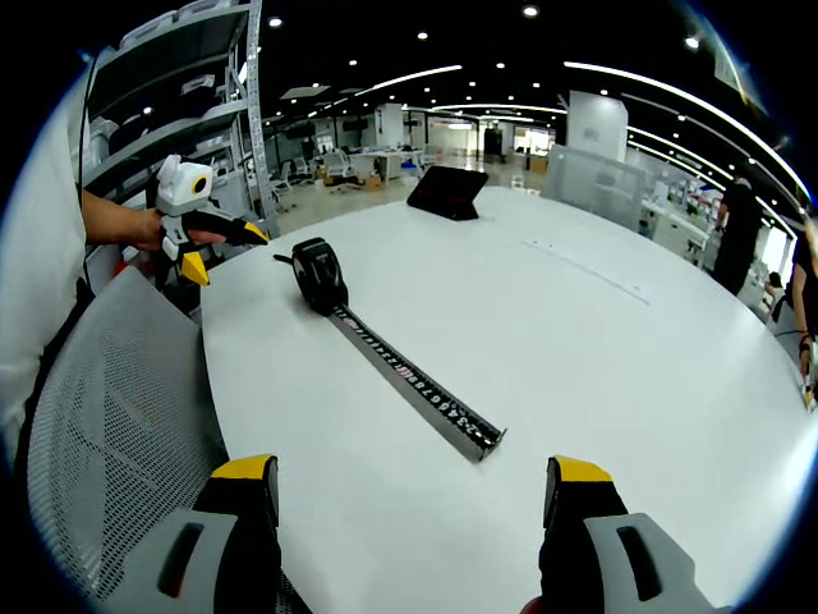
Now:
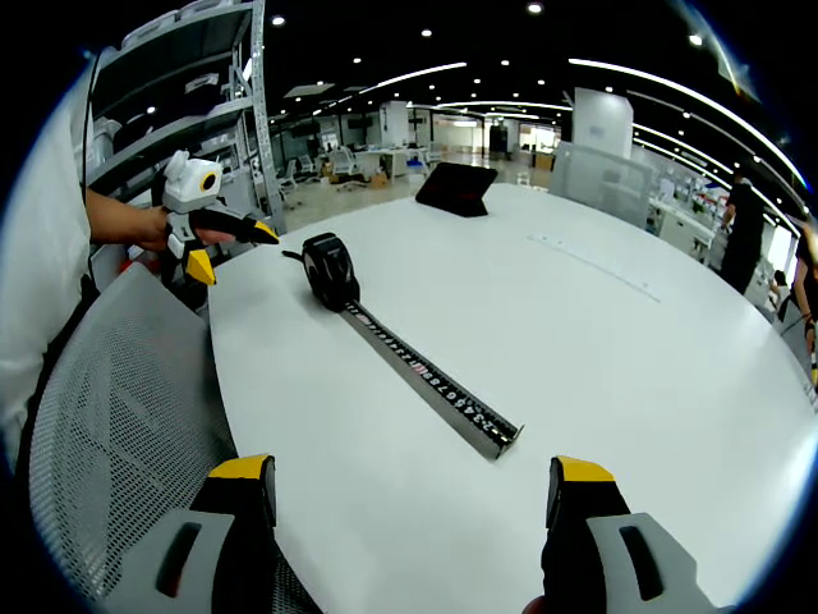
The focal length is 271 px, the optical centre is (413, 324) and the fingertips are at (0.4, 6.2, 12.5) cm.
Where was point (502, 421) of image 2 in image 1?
[485, 424]
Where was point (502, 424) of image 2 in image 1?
[486, 427]
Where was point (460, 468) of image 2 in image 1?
[446, 471]
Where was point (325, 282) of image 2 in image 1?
[314, 286]
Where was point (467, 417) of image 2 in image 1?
[450, 420]
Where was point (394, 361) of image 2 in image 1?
[380, 365]
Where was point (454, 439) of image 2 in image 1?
[439, 442]
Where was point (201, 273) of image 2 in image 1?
[195, 274]
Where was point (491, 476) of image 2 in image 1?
[476, 478]
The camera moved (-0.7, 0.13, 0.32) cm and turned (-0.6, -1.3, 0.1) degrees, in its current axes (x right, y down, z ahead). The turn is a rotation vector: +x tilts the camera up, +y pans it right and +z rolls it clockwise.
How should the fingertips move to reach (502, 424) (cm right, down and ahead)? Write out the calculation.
In image 1: (486, 427)
Lens distortion: small
Without the rotation = (486, 427) rotated by (0.6, 1.3, -0.1) degrees = (493, 424)
Parallax in x = 493 - 502 = -9 px, too small to triangulate
Depth by eye ≈ 18.3 cm
Right of the camera ≈ 6.6 cm
Down from the camera ≈ 7.4 cm
From the fingertips = (right, down, depth) - fingertips = (6.6, 7.4, 18.3) - (0.4, 6.2, 12.5) = (6.2, 1.2, 5.8) cm
Between the fingers? no
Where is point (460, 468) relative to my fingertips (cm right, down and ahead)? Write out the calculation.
In image 1: (446, 471)
Lens distortion: too large to triangulate
Depth by eye ≈ 17.0 cm
Right of the camera ≈ 3.4 cm
Down from the camera ≈ 10.2 cm
From the fingertips = (right, down, depth) - fingertips = (3.4, 10.2, 17.0) - (0.4, 6.2, 12.5) = (3.0, 4.0, 4.5) cm
Between the fingers? no
